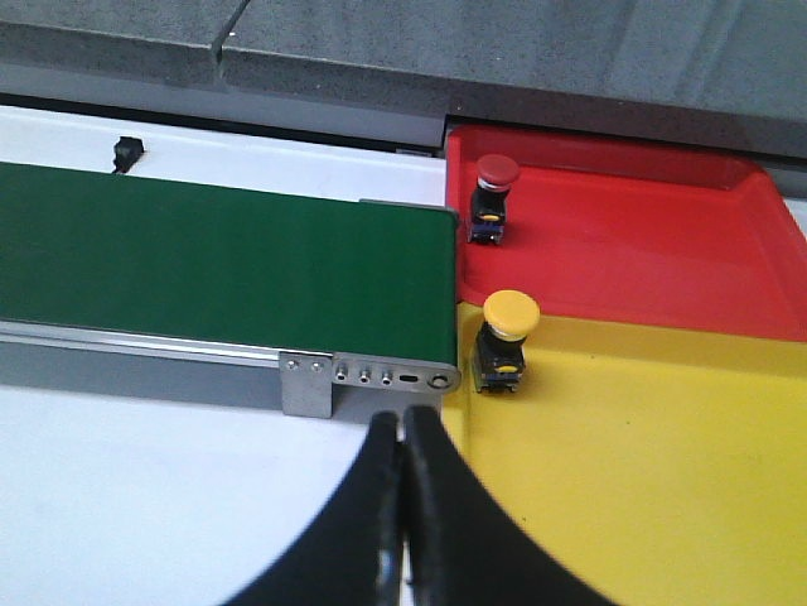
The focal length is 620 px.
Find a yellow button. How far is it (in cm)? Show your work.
Pixel: (511, 309)
Edge pixels: (493, 294), (530, 331)
Apparent size = √((530 − 493)² + (331 − 294)²) = 52 px
True size ≈ 3.6 cm
Depth = focal length × true size ÷ apparent size = 620 × 3.6 ÷ 52 = 42.9 cm
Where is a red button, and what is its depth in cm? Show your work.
Pixel: (497, 169)
Edge pixels: (478, 170), (518, 170)
Apparent size = 518 − 478 = 40 px
True size ≈ 3.4 cm
Depth = focal length × true size ÷ apparent size = 620 × 3.4 ÷ 40 = 52.7 cm
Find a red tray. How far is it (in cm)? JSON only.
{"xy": [626, 230], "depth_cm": 59.1}
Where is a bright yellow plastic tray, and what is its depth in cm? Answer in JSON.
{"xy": [646, 451], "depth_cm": 42.7}
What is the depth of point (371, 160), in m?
0.638
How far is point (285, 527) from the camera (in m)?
0.375
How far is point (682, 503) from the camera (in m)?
0.403
